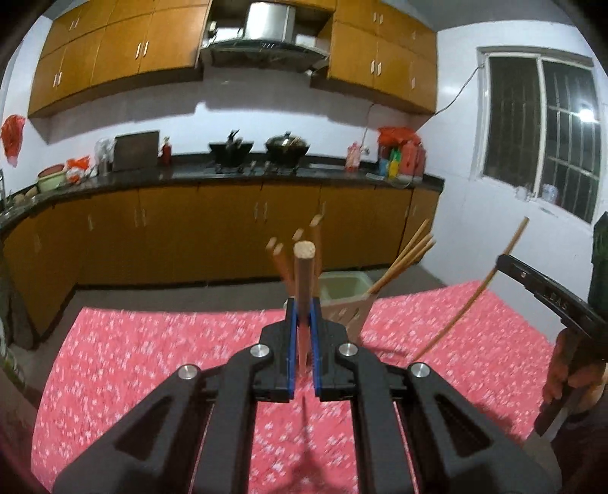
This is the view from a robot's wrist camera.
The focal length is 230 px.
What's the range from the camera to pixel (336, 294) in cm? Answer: About 38 centimeters.
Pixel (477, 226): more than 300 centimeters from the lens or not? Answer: No.
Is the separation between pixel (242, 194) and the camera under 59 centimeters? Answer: No.
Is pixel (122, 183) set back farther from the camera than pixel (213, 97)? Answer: No.
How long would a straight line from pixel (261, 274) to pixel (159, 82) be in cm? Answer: About 168 centimeters.
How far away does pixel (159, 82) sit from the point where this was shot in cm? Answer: About 116 centimeters.
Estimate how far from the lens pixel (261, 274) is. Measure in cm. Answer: About 160 centimeters.
